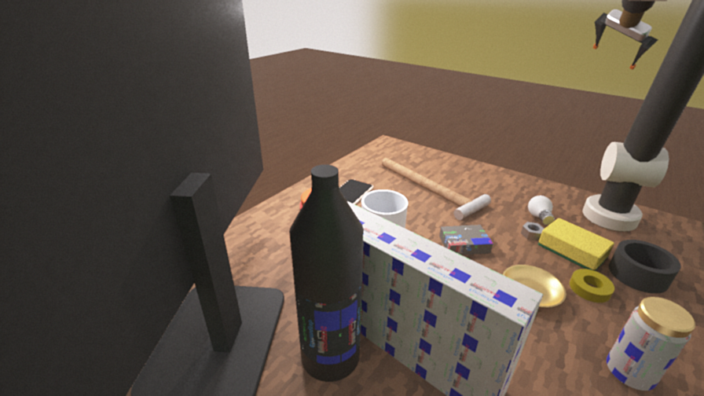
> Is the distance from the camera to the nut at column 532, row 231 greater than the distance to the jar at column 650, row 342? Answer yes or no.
Yes
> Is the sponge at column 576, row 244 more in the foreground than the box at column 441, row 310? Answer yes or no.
No
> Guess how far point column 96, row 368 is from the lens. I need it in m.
0.319
